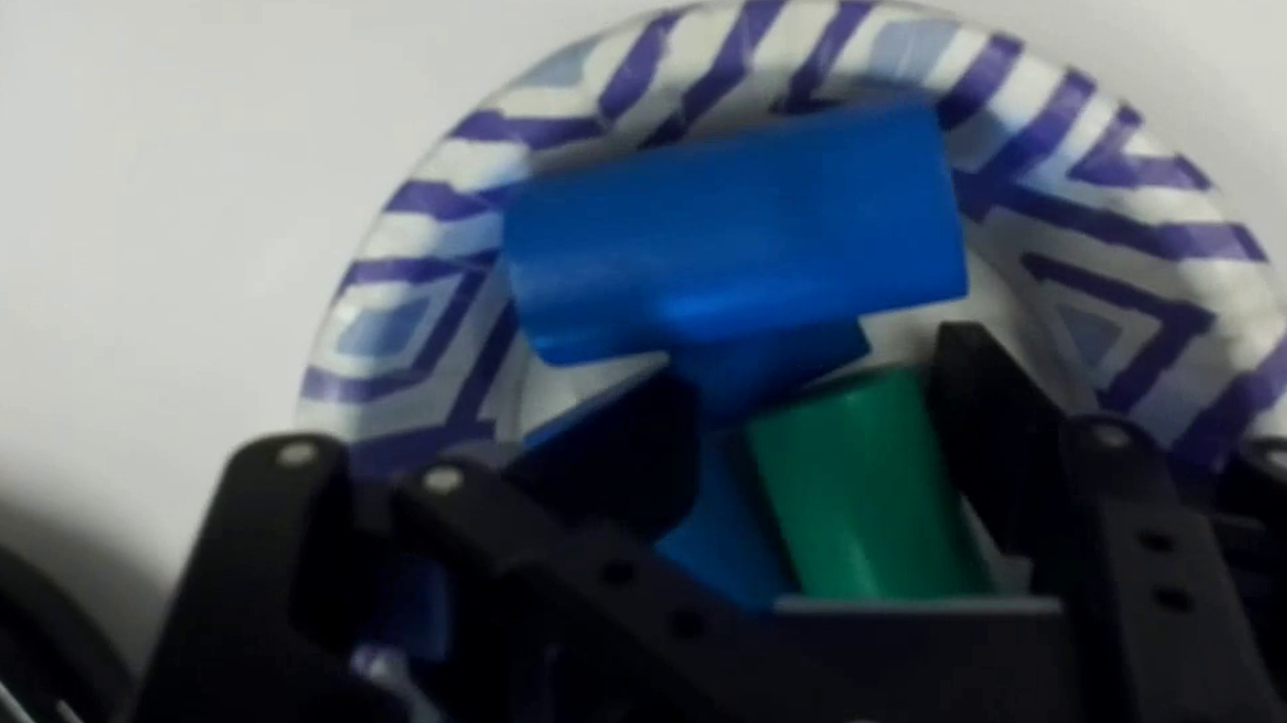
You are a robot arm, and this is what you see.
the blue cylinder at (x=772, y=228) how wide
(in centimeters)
Around 2.8 centimeters.
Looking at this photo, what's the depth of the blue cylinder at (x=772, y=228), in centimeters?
Around 13.2 centimeters.
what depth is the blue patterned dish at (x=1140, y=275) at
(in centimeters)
Around 14.0 centimeters.
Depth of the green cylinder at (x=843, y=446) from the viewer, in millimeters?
Around 143 millimeters.
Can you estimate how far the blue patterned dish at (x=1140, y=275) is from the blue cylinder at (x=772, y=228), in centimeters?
Around 5.4 centimeters.
